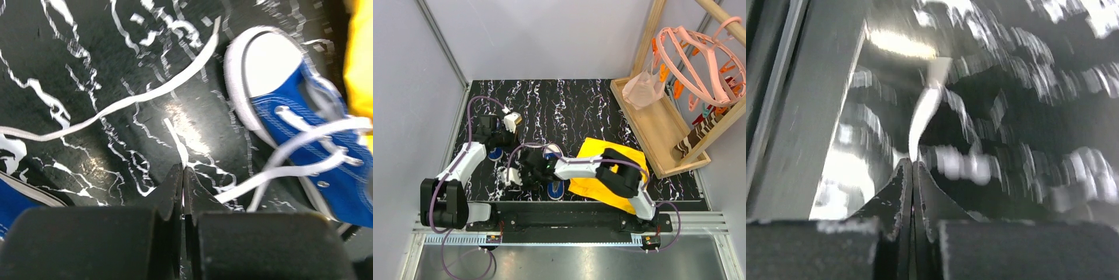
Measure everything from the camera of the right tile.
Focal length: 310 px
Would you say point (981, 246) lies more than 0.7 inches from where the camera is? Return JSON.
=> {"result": true}
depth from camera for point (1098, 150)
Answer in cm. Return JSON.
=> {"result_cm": 17.3}
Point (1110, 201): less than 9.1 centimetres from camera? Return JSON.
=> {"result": false}
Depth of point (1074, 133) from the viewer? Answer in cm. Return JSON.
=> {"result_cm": 17.1}
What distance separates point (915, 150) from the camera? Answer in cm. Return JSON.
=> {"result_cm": 16.4}
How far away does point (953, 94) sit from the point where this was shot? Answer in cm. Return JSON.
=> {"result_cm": 16.4}
